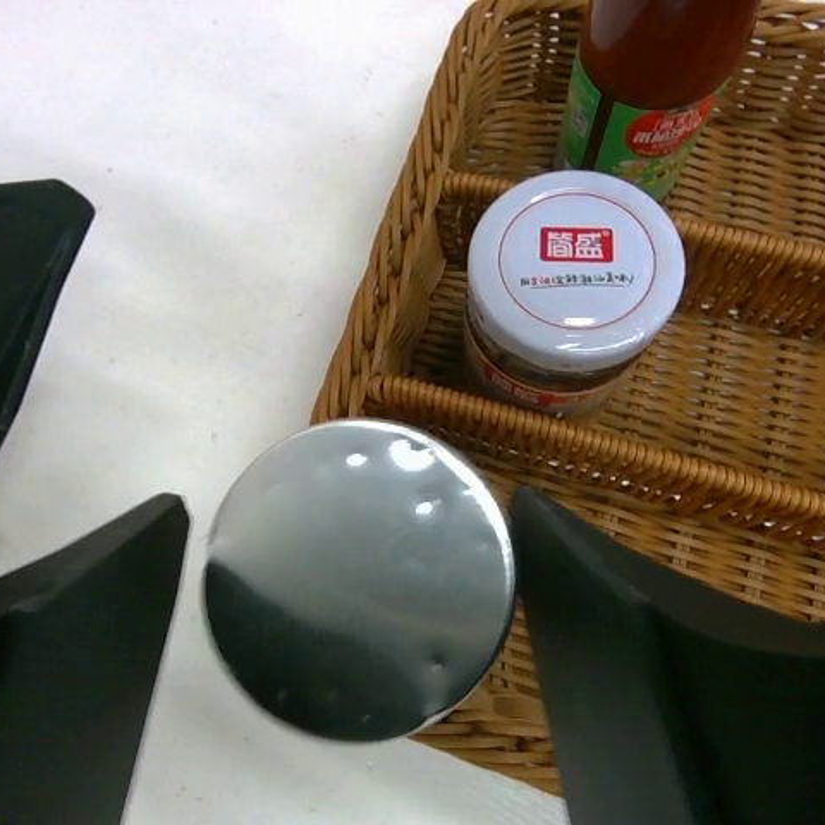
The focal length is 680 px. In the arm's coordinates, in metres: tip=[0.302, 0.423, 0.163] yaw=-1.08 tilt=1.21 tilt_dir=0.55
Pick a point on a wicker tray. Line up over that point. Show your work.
Wicker tray: pixel (779, 430)
Going straight down, the gripper lands at: (346, 505)
Error right in the picture ≈ 0.150 m
Error up in the picture ≈ 0.050 m
Picture right, in the arm's axes = (cos(yaw), sin(yaw)) = (cos(-1.08), sin(-1.08)) = (0.471, -0.882)
Picture up, in the arm's axes = (-sin(yaw), cos(yaw)) = (0.882, 0.471)
Move = error right × picture right + error up × picture up = 0.150 × (0.471, -0.882) + 0.050 × (0.882, 0.471) = (0.115, -0.109) m
Target = tip + move = (0.302, 0.423) + (0.115, -0.109) = (0.417, 0.314) m
Length of the move = √(0.115² + (-0.109)²) = 0.158 m
Already lined up (within 0.02 m)? 0.158 ≥ 0.02, so no
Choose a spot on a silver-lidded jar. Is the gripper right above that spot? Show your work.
Silver-lidded jar: pixel (360, 578)
Going straight down, the gripper lands at: (346, 505)
Error right in the picture ≈ 0.009 m
Error up in the picture ≈ -0.019 m
Picture right, in the arm's axes = (cos(yaw), sin(yaw)) = (cos(-1.08), sin(-1.08)) = (0.471, -0.882)
Picture up, in the arm's axes = (-sin(yaw), cos(yaw)) = (0.882, 0.471)
Move = error right × picture right + error up × picture up = 0.009 × (0.471, -0.882) + (-0.019) × (0.882, 0.471) = (-0.013, -0.017) m
Target = tip + move = (0.302, 0.423) + (-0.013, -0.017) = (0.289, 0.406) m
Length of the move = √((-0.013)² + (-0.017)²) = 0.021 m
Lined up (within 0.02 m)? 0.021 ≥ 0.02, so no
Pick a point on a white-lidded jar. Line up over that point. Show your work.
White-lidded jar: pixel (573, 275)
Going straight down, the gripper lands at: (346, 505)
Error right in the picture ≈ 0.060 m
Error up in the picture ≈ 0.071 m
Picture right, in the arm's axes = (cos(yaw), sin(yaw)) = (cos(-1.08), sin(-1.08)) = (0.471, -0.882)
Picture up, in the arm's axes = (-sin(yaw), cos(yaw)) = (0.882, 0.471)
Move = error right × picture right + error up × picture up = 0.060 × (0.471, -0.882) + 0.071 × (0.882, 0.471) = (0.091, -0.019) m
Target = tip + move = (0.302, 0.423) + (0.091, -0.019) = (0.393, 0.404) m
Length of the move = √(0.091² + (-0.019)²) = 0.093 m
Already lined up (within 0.02 m)? 0.093 ≥ 0.02, so no
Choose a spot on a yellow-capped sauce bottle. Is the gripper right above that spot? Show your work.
Yellow-capped sauce bottle: pixel (650, 76)
Going straight down, the gripper lands at: (346, 505)
Error right in the picture ≈ 0.091 m
Error up in the picture ≈ 0.138 m
Picture right, in the arm's axes = (cos(yaw), sin(yaw)) = (cos(-1.08), sin(-1.08)) = (0.471, -0.882)
Picture up, in the arm's axes = (-sin(yaw), cos(yaw)) = (0.882, 0.471)
Move = error right × picture right + error up × picture up = 0.091 × (0.471, -0.882) + 0.138 × (0.882, 0.471) = (0.165, -0.015) m
Target = tip + move = (0.302, 0.423) + (0.165, -0.015) = (0.467, 0.408) m
Length of the move = √(0.165² + (-0.015)²) = 0.166 m
Lined up (within 0.02 m)? 0.166 ≥ 0.02, so no
